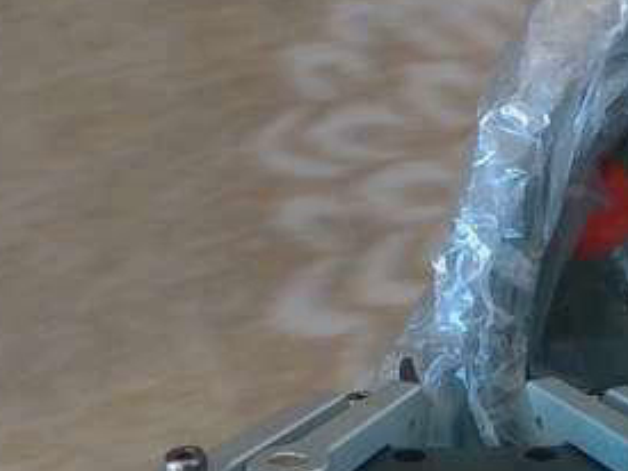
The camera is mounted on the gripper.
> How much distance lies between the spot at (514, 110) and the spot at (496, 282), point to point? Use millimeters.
31mm
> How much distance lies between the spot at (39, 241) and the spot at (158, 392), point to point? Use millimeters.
107mm
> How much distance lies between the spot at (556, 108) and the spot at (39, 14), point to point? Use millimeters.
463mm
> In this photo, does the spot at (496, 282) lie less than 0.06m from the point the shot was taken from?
No
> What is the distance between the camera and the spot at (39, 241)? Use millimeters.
511mm
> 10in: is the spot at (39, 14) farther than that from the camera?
Yes
